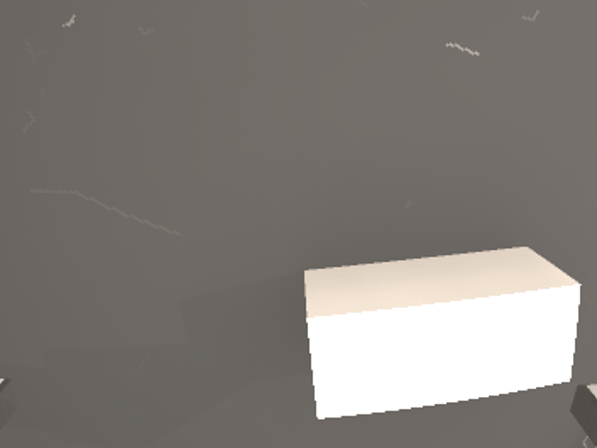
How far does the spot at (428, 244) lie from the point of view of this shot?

Roughly 13.9cm from the viewpoint.

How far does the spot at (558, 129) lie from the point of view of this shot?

Roughly 13.1cm from the viewpoint.

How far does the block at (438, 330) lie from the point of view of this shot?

Roughly 11.1cm from the viewpoint.

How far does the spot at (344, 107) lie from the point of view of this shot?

Roughly 13.0cm from the viewpoint.

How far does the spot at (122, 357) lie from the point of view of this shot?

Roughly 14.6cm from the viewpoint.

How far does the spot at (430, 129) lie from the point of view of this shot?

Roughly 13.2cm from the viewpoint.

